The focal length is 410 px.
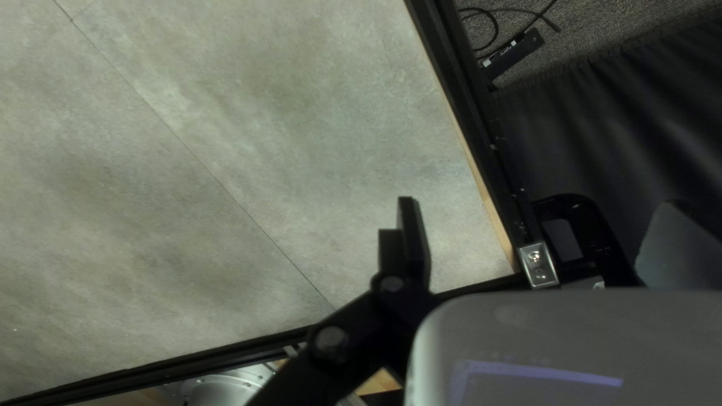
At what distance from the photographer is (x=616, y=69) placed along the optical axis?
2.843 feet

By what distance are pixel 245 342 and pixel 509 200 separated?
296 millimetres

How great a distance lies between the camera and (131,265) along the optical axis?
1.165 ft

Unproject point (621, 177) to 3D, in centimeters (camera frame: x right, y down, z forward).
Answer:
(43.0, -4.8, 66.1)

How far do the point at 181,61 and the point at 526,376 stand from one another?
0.772ft

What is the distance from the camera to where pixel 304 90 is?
0.234m

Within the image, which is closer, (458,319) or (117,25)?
(458,319)

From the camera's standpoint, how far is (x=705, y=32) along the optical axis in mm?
803

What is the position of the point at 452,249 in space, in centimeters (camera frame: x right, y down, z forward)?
(7.1, 3.2, 30.4)

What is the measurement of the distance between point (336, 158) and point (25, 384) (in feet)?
1.892

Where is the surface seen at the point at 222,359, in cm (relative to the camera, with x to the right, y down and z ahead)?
(-14.1, 15.9, 42.0)

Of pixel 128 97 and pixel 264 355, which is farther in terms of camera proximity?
pixel 264 355

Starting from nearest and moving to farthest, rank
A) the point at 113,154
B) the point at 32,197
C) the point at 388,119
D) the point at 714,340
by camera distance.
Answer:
the point at 714,340 < the point at 388,119 < the point at 113,154 < the point at 32,197

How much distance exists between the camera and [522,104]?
3.152ft

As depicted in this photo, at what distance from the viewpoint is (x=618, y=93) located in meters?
0.808

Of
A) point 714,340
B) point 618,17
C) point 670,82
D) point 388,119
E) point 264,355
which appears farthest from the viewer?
point 618,17

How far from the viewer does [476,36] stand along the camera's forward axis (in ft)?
3.215

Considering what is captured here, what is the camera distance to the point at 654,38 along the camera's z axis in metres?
0.880

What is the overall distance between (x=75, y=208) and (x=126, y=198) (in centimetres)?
4.9

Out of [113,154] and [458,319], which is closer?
[458,319]

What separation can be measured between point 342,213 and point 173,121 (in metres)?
0.127

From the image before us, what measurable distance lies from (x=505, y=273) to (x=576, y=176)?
489 millimetres

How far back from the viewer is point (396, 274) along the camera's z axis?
115 mm
